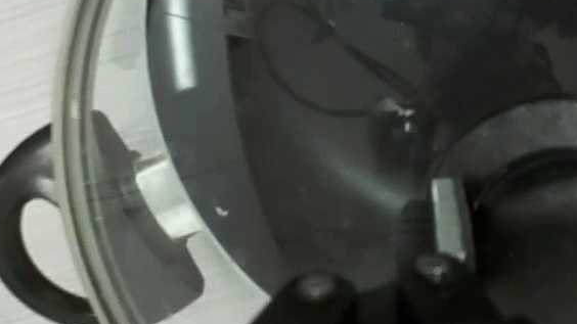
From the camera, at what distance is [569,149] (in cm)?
14.6

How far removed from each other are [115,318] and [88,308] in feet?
0.23

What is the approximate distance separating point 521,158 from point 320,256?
75 millimetres

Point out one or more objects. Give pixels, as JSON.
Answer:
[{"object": "lid", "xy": [548, 40]}]

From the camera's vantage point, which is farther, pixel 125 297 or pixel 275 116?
pixel 125 297

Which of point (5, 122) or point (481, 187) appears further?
point (5, 122)

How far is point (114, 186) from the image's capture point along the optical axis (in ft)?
0.72

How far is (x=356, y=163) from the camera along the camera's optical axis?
0.631 ft

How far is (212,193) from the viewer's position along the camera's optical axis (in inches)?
8.25

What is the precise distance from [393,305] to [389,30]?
7.9cm

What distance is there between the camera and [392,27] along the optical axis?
179mm

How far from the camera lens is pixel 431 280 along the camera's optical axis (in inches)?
4.74

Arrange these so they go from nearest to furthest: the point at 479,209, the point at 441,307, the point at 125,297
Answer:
1. the point at 441,307
2. the point at 479,209
3. the point at 125,297

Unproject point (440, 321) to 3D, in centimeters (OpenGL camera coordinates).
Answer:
(2.2, -2.3, -10.8)

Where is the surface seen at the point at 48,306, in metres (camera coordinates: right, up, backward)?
(-0.083, -0.051, -0.287)

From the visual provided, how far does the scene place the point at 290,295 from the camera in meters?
0.12

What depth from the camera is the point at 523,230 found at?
0.14m

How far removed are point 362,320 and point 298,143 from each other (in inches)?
3.23
